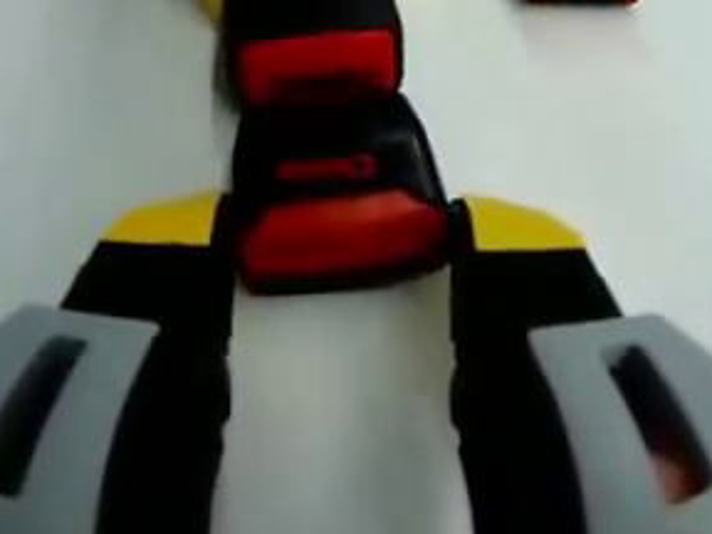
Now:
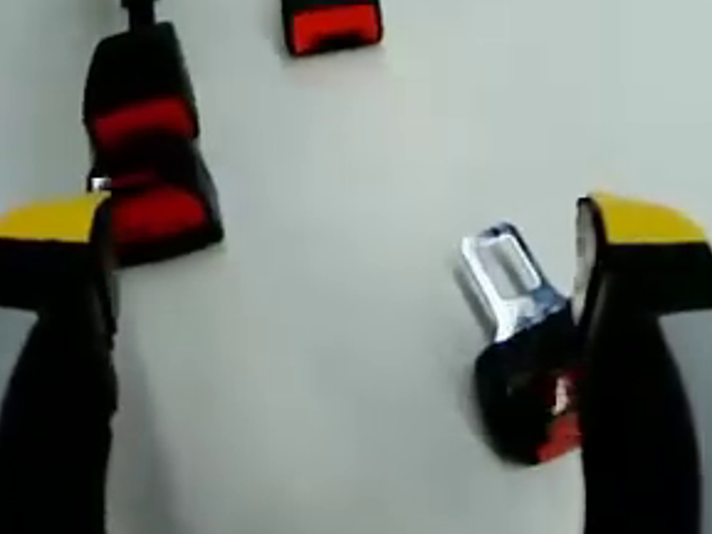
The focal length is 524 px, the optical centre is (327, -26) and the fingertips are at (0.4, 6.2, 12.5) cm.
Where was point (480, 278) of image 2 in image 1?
out of view
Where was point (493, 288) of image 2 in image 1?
out of view
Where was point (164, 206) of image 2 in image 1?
[381, 217]
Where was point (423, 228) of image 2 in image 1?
[711, 270]
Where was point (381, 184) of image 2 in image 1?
[658, 200]
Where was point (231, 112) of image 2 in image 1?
[443, 61]
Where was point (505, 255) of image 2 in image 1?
out of view
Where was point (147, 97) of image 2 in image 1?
[330, 28]
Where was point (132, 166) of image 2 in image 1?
[321, 150]
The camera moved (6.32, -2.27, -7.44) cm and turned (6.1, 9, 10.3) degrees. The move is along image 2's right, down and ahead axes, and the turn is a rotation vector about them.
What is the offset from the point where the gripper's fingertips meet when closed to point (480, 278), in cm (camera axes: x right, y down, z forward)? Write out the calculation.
In image 1: out of view, so can't triangulate
Depth by eye: about 15.3 cm
Right of the camera: about 5.3 cm
Down from the camera: about 10.5 cm
Offset = (right, down, depth) - fingertips = (5.3, 10.5, 15.3) - (0.4, 6.2, 12.5) = (4.9, 4.3, 2.8) cm
Would the fingertips close on that exact spot? no
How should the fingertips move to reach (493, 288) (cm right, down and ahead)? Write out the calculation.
In image 1: out of view, so can't triangulate
Depth by eye: about 14.6 cm
Right of the camera: about 5.5 cm
Down from the camera: about 10.5 cm
Offset = (right, down, depth) - fingertips = (5.5, 10.5, 14.6) - (0.4, 6.2, 12.5) = (5.1, 4.3, 2.1) cm
Would the fingertips close on that exact spot? no
